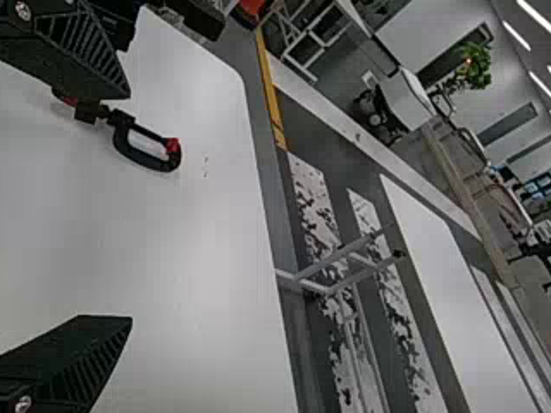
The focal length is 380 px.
### Of the two, point <336, 110> and point <279, 393>, which is closest to the camera?
Point <279, 393>.

### distance from camera to point <328, 267>? Answer in cm.
Approx. 226 cm.

### How far away from the viewer does point <386, 381> sit? Answer in cm.
Approx. 206 cm.

### distance camera point <408, 23>
Answer in cm.
Approx. 750 cm.

### Point <231, 131> is how far from the camera? Answer in cm.
Approx. 82 cm.

### Point <457, 190> is how far from the camera? Answer in cm.
Approx. 633 cm.

### Q: distance between point <408, 23> and point <279, 393>? Answer in cm.
Approx. 846 cm.

